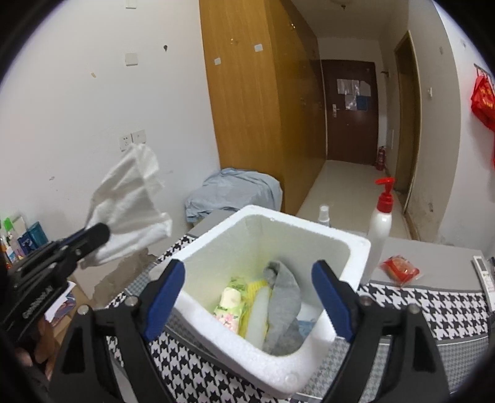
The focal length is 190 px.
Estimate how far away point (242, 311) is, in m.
0.23
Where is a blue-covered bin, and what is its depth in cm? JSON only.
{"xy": [234, 189], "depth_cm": 133.5}
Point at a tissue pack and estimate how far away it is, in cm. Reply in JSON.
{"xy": [230, 302], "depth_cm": 23.6}
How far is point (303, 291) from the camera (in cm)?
25.0
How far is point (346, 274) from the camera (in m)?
0.15
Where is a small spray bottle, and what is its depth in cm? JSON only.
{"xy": [324, 214], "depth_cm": 31.5}
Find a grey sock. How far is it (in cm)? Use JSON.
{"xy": [284, 304], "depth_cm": 21.7}
